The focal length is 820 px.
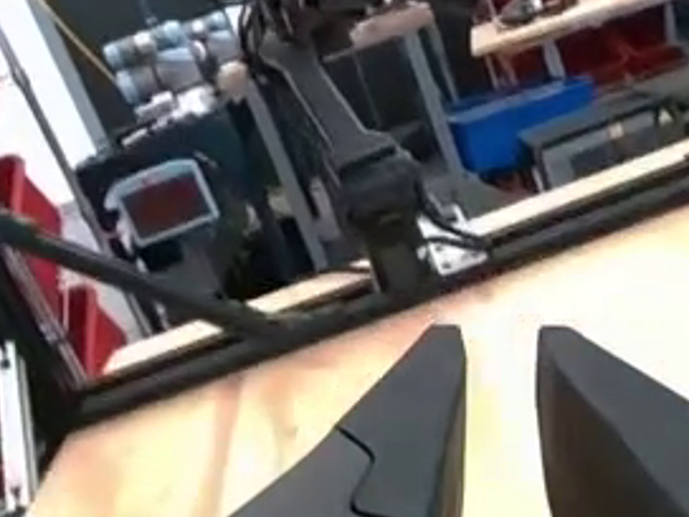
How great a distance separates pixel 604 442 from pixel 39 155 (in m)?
2.251

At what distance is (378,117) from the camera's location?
3.324 metres

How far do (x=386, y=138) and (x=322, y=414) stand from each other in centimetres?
26.2

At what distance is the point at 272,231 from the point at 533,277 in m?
2.233

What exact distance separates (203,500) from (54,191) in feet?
5.595

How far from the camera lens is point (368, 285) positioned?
83.8cm

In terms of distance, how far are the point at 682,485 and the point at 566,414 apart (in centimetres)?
2.5

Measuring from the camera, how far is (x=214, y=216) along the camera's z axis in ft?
9.168

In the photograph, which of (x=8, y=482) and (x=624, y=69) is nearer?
(x=8, y=482)

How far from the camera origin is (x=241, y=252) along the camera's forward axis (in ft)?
9.817

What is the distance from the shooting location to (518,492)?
0.491 metres

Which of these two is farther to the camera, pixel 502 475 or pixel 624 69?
pixel 624 69

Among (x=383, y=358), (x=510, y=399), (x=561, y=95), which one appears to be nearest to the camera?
(x=510, y=399)

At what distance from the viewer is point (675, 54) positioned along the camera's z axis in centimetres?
346.0

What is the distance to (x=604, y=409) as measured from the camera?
0.078 meters

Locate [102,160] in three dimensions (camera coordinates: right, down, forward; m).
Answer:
(-0.790, -0.327, 2.781)

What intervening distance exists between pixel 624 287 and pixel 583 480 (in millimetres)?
627

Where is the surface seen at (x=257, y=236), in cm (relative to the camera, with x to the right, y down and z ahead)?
(-30.2, -8.1, 297.0)

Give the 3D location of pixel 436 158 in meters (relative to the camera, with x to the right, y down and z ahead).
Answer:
(0.353, -0.378, 3.043)

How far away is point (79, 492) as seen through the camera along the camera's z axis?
0.711 m

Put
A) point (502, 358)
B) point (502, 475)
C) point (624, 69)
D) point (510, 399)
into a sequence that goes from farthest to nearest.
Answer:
1. point (624, 69)
2. point (502, 358)
3. point (510, 399)
4. point (502, 475)

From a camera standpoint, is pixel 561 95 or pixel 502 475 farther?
pixel 561 95

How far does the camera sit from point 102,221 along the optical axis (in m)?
2.806
